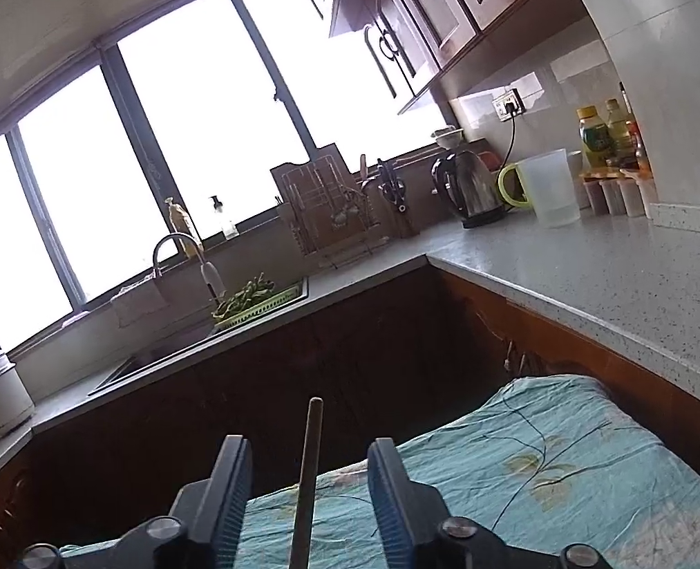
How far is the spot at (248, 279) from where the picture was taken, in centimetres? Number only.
162.6
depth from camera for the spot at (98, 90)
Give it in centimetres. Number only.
152.1
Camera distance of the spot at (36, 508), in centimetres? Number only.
90.8
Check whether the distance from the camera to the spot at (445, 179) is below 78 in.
yep
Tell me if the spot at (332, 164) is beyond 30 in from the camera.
yep
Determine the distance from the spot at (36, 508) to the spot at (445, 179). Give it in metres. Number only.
1.686
